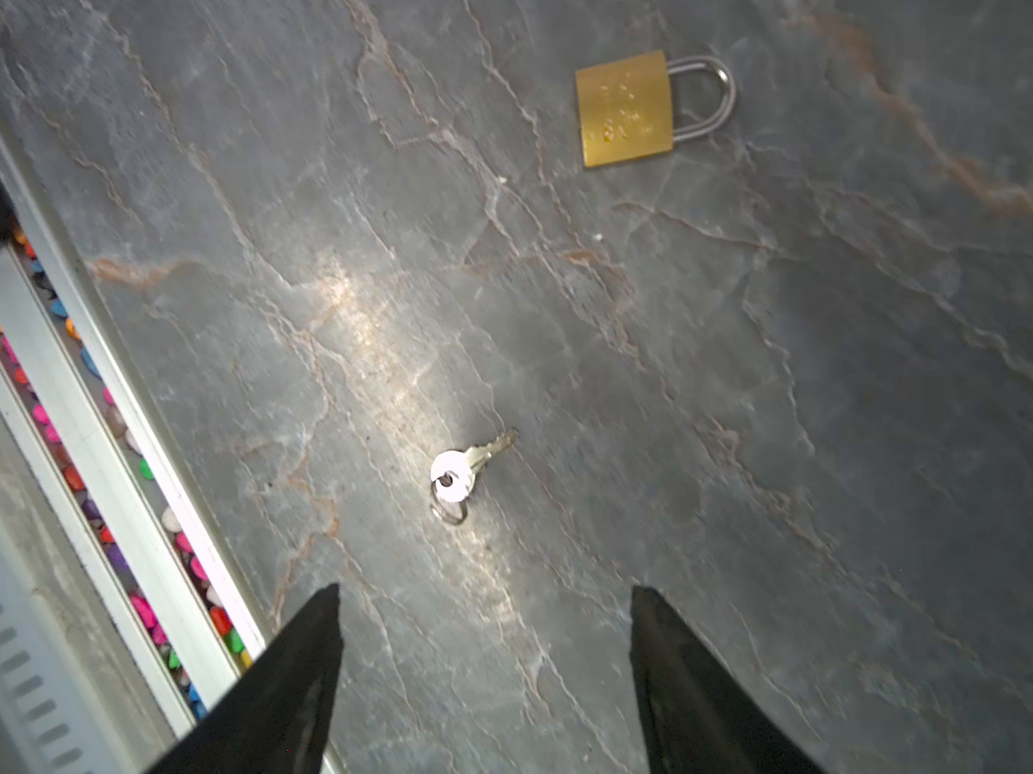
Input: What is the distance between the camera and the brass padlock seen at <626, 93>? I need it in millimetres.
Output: 123
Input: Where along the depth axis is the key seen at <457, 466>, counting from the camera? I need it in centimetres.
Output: 15.1
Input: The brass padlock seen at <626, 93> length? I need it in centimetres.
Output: 4.5
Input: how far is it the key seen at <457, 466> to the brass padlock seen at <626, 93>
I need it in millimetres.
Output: 116
